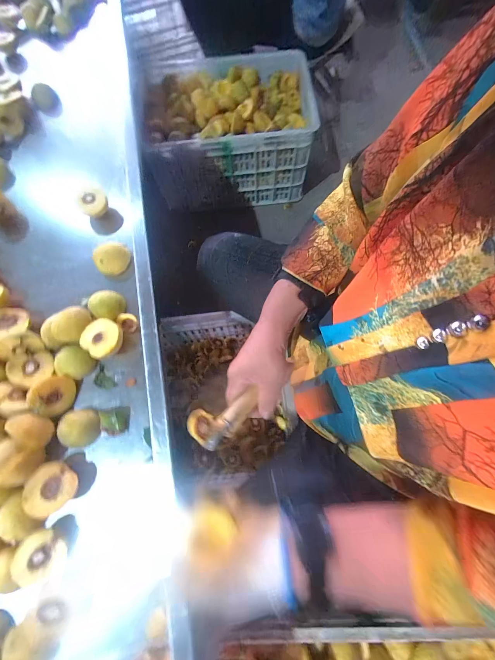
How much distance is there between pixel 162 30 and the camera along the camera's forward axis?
88.7cm

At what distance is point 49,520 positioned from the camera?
360mm

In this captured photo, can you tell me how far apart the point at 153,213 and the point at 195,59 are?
1.531 ft

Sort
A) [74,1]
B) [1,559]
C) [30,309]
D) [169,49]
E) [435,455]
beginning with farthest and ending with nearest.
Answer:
[169,49] → [74,1] → [30,309] → [1,559] → [435,455]

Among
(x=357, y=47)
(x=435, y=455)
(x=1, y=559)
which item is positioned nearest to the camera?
(x=435, y=455)

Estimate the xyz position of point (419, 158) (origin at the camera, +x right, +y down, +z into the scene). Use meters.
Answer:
(0.142, -0.141, 0.223)

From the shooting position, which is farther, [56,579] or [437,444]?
[56,579]

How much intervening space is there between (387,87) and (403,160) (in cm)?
140.0

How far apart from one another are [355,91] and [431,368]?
4.414 feet

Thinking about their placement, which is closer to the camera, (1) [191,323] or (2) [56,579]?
(2) [56,579]

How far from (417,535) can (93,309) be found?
0.498 m

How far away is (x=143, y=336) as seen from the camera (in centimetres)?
40.5

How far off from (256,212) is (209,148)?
30.8 centimetres

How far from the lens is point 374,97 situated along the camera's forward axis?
1.157 metres

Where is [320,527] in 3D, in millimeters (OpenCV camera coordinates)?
(72, 194, 265)

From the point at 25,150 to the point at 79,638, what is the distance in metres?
0.915

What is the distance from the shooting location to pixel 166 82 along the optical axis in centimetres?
76.8

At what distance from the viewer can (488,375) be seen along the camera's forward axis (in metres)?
0.160

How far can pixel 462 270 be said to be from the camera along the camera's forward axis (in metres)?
0.178

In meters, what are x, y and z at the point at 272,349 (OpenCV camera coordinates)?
(0.028, 0.022, 0.306)

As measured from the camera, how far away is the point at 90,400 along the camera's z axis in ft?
1.392

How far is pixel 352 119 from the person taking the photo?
1148 mm

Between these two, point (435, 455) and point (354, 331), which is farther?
point (354, 331)
